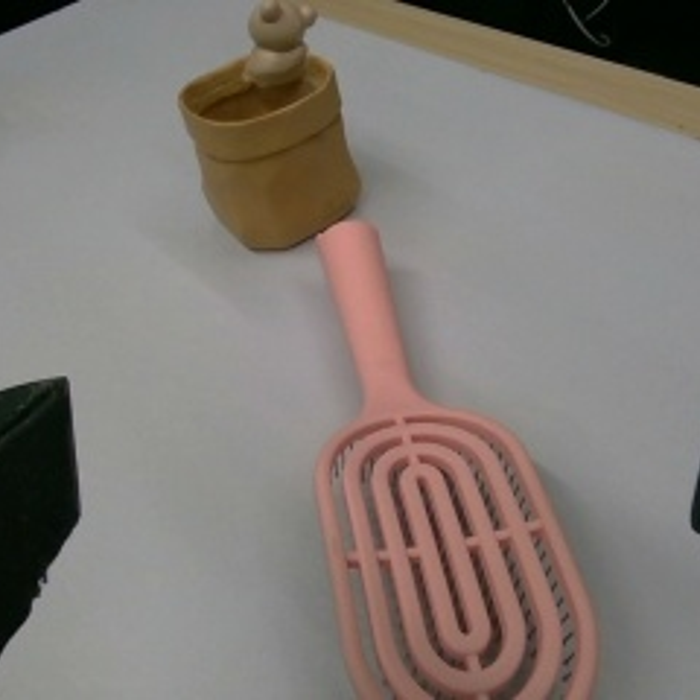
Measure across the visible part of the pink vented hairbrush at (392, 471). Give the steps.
Actual size ~ 7.0 cm
Opposite edges: (315, 485), (522, 450)
Apparent size = sqrt((522 - 315)**2 + (485 - 450)**2) = 210 px
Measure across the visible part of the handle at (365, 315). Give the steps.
Actual size ~ 2.1 cm
Opposite edges: (343, 321), (391, 309)
Apparent size = sqrt((391 - 343)**2 + (321 - 309)**2) = 49 px
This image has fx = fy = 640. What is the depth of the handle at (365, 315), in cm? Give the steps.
Depth = focal length * actual size / apparent size = 640 * 2.1 / 49 = 27.4 cm
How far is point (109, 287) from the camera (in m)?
0.340
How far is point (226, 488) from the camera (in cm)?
25.3
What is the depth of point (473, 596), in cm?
18.4
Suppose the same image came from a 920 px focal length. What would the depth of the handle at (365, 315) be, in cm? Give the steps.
Depth = focal length * actual size / apparent size = 920 * 2.1 / 49 = 39.4 cm
